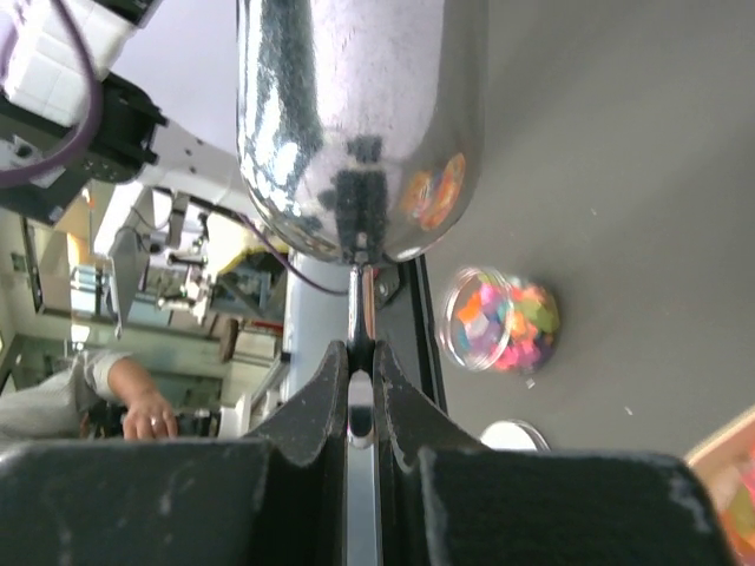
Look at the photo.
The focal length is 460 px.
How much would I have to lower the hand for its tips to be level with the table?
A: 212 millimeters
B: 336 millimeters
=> A
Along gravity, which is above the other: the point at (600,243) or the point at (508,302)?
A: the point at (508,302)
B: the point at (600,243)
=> A
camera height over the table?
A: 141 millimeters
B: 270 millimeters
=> B
